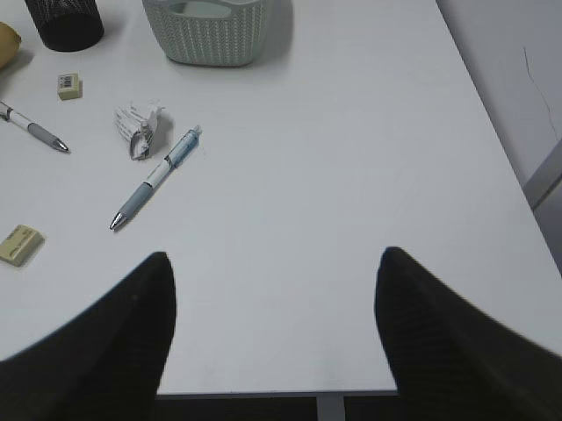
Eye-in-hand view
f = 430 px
| camera depth of the pale blue pen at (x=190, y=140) | 451 millimeters. |
| the pale green basket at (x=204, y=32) height off gripper centerline, wrist view | Up: 37 millimeters. |
| L/R of the pale green basket w.r.t. gripper | Left. |
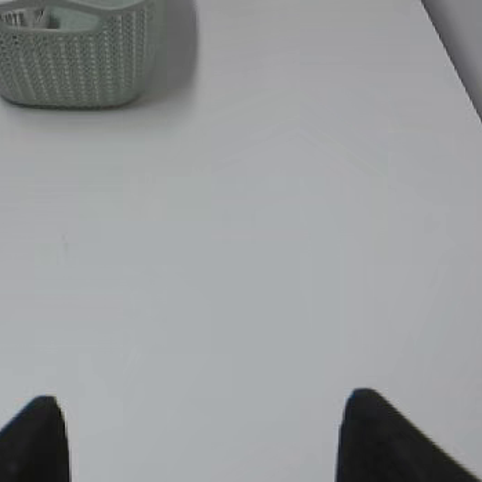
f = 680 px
| camera depth of the pale green basket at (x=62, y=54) | 490 millimeters. |
| the pale green basket height off gripper centerline, wrist view | Up: 35 millimeters. |
| L/R of the pale green basket w.r.t. gripper | Left. |
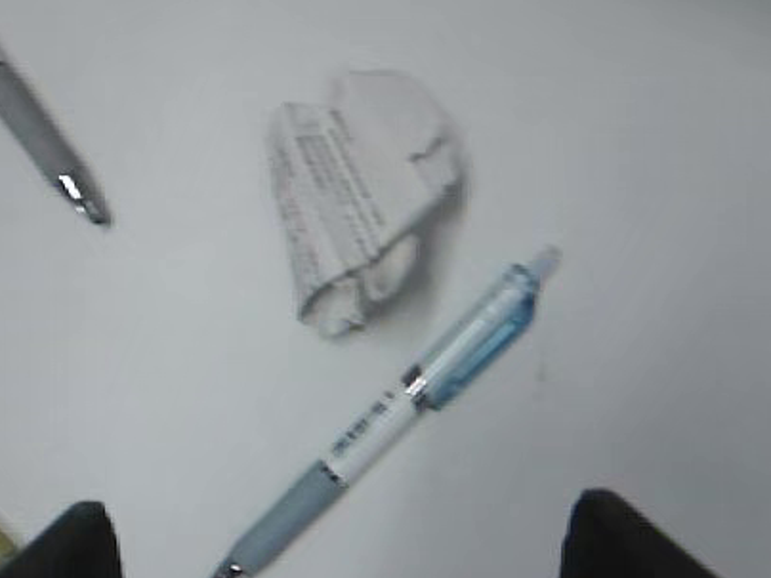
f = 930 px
| camera depth of the pale blue pen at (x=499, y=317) | 267 millimeters. |
| L/R of the pale blue pen w.r.t. gripper | Right. |
